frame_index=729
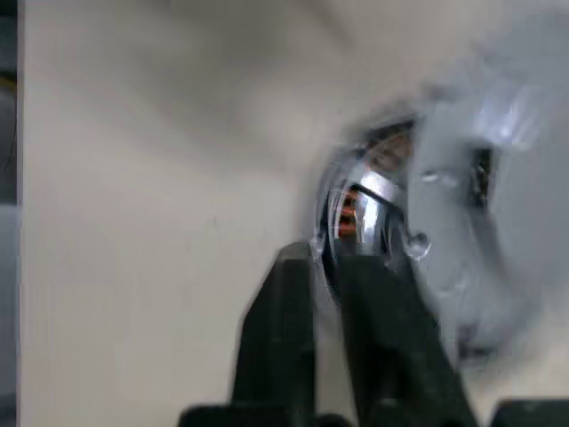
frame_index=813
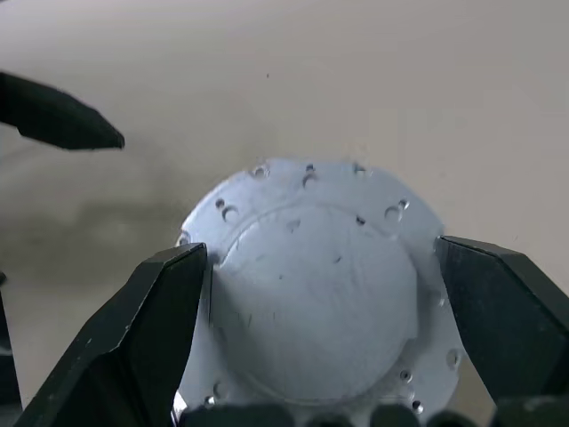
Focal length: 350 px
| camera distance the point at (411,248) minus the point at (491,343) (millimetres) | 24 |
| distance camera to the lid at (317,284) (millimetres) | 93 |
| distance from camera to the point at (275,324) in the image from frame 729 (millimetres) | 65 |
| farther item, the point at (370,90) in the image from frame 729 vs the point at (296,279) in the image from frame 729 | point at (370,90) in the image from frame 729 |
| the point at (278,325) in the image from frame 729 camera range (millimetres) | 65 |
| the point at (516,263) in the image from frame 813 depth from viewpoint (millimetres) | 73 |
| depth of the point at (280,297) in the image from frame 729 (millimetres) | 72 |
